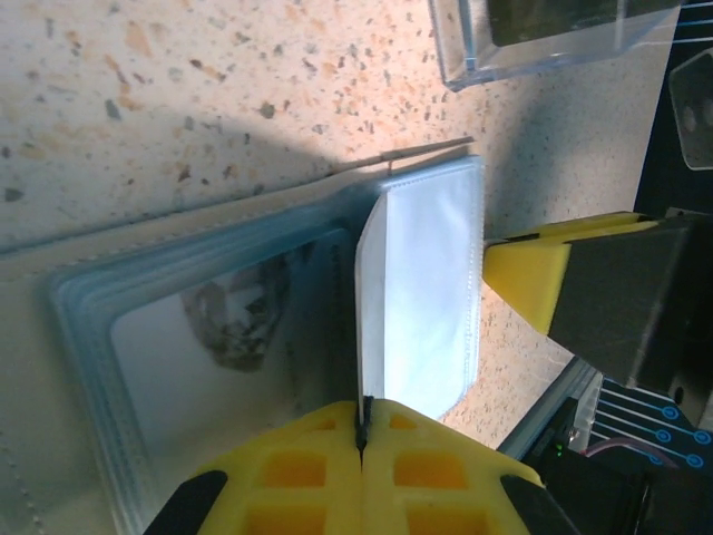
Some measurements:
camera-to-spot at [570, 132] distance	256 millimetres
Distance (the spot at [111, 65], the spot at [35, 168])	20 millimetres
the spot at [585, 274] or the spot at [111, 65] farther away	the spot at [585, 274]
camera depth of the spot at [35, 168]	62 millimetres
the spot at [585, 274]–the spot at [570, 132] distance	139 millimetres
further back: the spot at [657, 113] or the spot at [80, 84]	the spot at [657, 113]
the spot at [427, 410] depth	163 millimetres
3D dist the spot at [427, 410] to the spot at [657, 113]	578 millimetres
